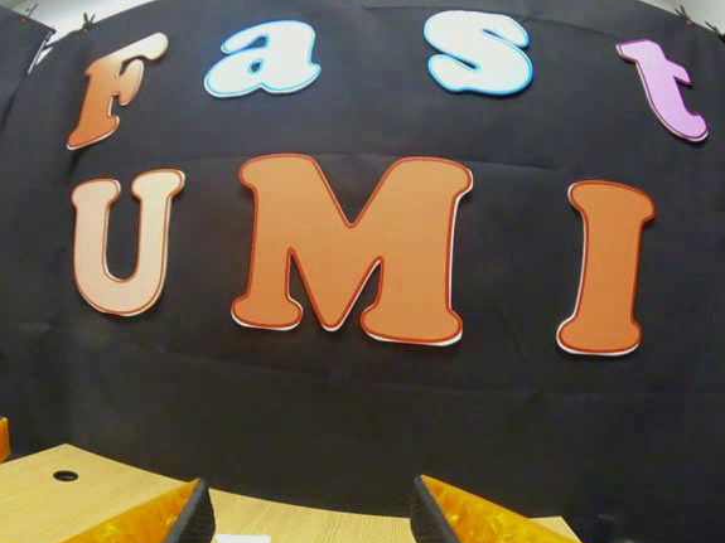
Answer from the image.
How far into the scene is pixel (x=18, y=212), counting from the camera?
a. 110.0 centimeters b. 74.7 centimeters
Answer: b
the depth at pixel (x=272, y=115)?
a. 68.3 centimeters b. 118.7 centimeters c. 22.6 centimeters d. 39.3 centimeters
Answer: a
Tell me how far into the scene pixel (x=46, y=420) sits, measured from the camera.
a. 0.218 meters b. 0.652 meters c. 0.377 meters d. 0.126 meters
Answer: b
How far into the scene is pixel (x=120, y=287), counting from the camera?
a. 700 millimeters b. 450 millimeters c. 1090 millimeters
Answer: a
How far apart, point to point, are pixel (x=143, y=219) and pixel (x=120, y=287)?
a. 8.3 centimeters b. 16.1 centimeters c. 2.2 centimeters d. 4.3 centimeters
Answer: b
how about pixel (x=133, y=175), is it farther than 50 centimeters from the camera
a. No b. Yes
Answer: b
